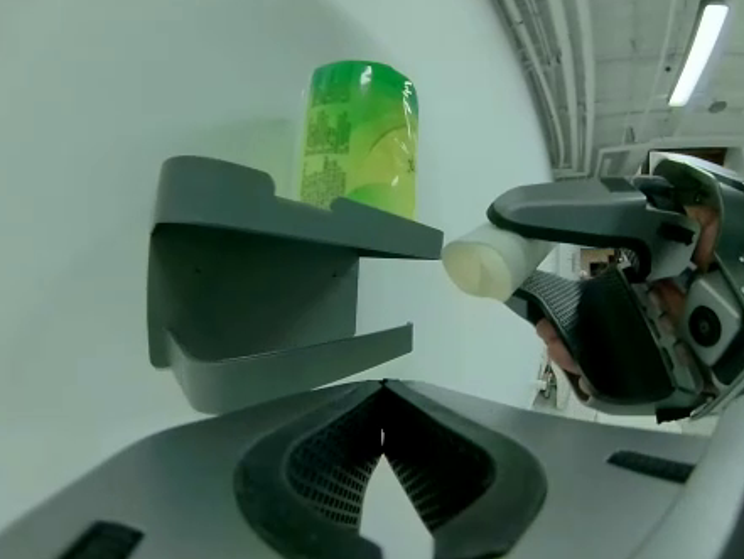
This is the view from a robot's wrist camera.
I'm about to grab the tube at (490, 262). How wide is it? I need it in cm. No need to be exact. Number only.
5
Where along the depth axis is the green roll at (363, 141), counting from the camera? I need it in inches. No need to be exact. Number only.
5
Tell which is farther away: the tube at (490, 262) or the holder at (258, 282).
holder
